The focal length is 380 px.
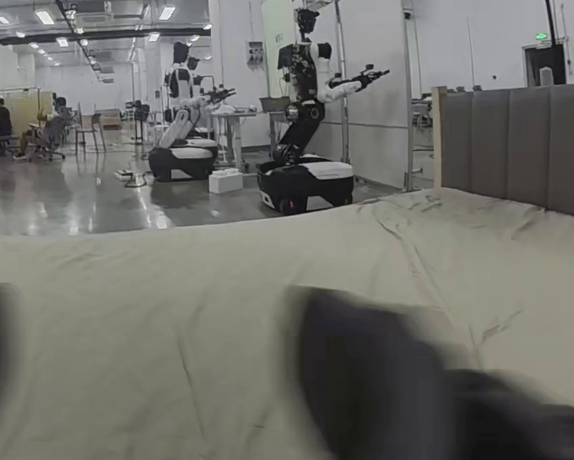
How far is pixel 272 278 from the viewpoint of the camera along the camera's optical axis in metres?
0.783

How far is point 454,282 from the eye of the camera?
72.8 cm

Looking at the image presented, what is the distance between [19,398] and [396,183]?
3246mm

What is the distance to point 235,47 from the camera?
596.7cm

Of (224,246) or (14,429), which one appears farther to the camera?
(224,246)

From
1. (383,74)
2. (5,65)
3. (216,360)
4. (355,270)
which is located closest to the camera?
(216,360)

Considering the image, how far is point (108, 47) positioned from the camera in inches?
270.13

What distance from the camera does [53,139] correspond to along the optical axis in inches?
217.93

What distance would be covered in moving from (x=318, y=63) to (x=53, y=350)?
261.3cm

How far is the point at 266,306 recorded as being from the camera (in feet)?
2.201

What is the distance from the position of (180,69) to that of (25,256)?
357.7cm

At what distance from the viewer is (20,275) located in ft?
2.206

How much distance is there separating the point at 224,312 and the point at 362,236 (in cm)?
49.2

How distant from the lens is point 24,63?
20.304ft

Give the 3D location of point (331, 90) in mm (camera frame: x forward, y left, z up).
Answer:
(2697, -359, 979)

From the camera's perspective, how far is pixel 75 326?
54.1 centimetres

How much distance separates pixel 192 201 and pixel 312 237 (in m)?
2.542

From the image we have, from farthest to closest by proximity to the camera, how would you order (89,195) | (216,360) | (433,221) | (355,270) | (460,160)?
(89,195) → (460,160) → (433,221) → (355,270) → (216,360)

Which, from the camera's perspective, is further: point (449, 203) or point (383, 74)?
point (383, 74)

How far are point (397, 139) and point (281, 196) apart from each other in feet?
3.759

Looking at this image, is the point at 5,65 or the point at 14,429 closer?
the point at 14,429

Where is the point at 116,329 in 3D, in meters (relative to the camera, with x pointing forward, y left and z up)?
(0.554, 0.249, -0.166)

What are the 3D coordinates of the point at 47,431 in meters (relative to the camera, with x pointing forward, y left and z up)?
(0.330, 0.224, -0.236)
